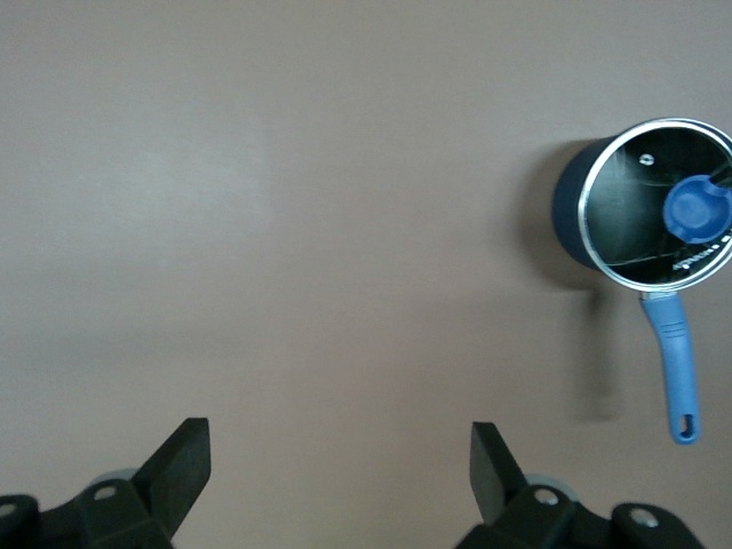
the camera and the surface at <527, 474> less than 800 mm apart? yes
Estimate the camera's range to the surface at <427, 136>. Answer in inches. 20 in
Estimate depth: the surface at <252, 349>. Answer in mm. 559 mm
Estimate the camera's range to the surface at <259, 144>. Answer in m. 0.52 m
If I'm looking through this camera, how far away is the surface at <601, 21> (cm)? 49 cm
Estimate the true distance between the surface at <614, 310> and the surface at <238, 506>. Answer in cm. 55 cm
